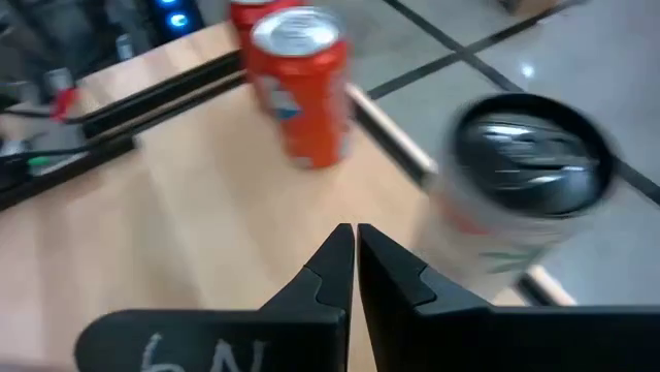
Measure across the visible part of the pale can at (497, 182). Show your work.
Real size ≈ 5.1 cm
Endpoints: (444, 146), (572, 234)
Size in the image = √((572 − 444)² + (234 − 146)²) = 155 px
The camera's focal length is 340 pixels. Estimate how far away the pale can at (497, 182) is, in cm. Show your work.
Depth = focal length × real size / size in the image = 340 × 5.1 / 155 = 11.2 cm
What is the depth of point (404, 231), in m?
0.267
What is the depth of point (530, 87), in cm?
154.3
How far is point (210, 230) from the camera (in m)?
0.285
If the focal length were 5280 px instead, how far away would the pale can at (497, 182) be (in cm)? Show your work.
Depth = focal length × real size / size in the image = 5280 × 5.1 / 155 = 173.7 cm
